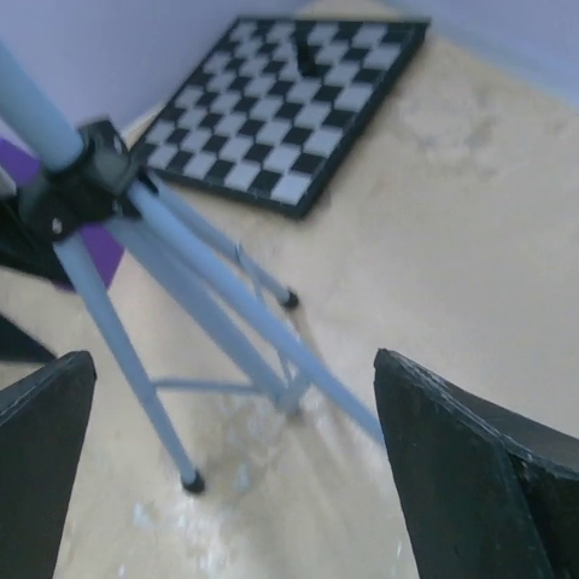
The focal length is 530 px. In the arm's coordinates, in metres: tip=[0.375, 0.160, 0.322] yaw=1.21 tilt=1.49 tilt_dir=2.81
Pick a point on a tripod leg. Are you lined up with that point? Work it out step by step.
Tripod leg: at (72, 253)
Where the gripper would land if lowered vertically: (395, 578)
Offset right in the picture ≈ -0.090 m
Offset up in the picture ≈ 0.101 m
Picture right, in the arm's axes = (cos(yaw), sin(yaw)) = (cos(1.21), sin(1.21)) = (0.353, 0.936)
Picture up, in the arm's axes = (-sin(yaw), cos(yaw)) = (-0.936, 0.353)
Move = offset right * picture right + offset up * picture up = -0.090 * (0.353, 0.936) + 0.101 * (-0.936, 0.353) = (-0.126, -0.049) m
Target = tip + move = (0.375, 0.160) + (-0.126, -0.049) = (0.249, 0.111) m
Length of the move = sqrt((-0.126)^2 + (-0.049)^2) = 0.135 m
Lined up (within 0.02 m)? 0.135 >= 0.02, so no
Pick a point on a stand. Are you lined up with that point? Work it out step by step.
Stand: at (94, 187)
Where the gripper would land if lowered vertically: (395, 578)
Offset right in the picture ≈ -0.057 m
Offset up in the picture ≈ 0.101 m
Picture right, in the arm's axes = (cos(yaw), sin(yaw)) = (cos(1.21), sin(1.21)) = (0.353, 0.936)
Picture up, in the arm's axes = (-sin(yaw), cos(yaw)) = (-0.936, 0.353)
Move = offset right * picture right + offset up * picture up = -0.057 * (0.353, 0.936) + 0.101 * (-0.936, 0.353) = (-0.115, -0.018) m
Target = tip + move = (0.375, 0.160) + (-0.115, -0.018) = (0.260, 0.142) m
Length of the move = sqrt((-0.115)^2 + (-0.018)^2) = 0.116 m
Lined up (within 0.02 m)? 0.116 >= 0.02, so no
